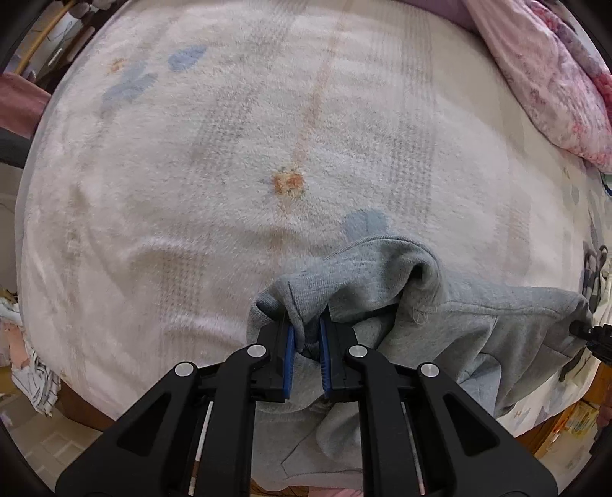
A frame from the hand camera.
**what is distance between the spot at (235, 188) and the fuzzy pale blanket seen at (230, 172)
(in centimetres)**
Roughly 2.0 centimetres

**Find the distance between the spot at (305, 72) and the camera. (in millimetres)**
Roughly 236 millimetres

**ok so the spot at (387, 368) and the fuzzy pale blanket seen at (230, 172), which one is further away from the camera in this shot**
The fuzzy pale blanket seen at (230, 172)

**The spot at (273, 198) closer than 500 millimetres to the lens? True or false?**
True

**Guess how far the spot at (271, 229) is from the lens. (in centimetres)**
Roughly 24.5 centimetres

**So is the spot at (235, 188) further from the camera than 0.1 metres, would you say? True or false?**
True

